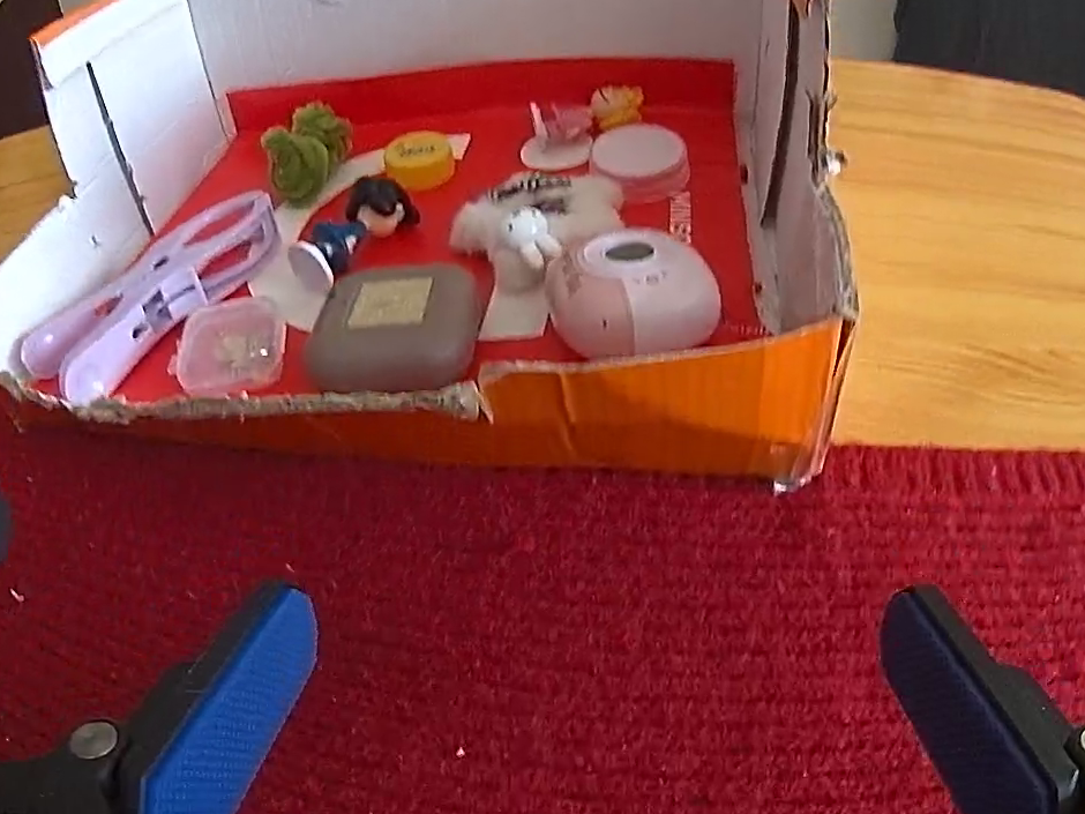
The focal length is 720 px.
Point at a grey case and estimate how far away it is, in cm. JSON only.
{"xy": [395, 328], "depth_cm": 18.8}
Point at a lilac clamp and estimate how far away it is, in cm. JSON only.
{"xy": [173, 299], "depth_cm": 21.8}
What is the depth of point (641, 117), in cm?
29.3
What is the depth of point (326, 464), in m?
0.18
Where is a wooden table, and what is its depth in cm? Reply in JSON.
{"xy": [1039, 253], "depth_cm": 24.5}
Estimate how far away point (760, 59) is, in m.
0.27
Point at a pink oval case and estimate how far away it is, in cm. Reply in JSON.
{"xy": [635, 293], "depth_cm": 17.6}
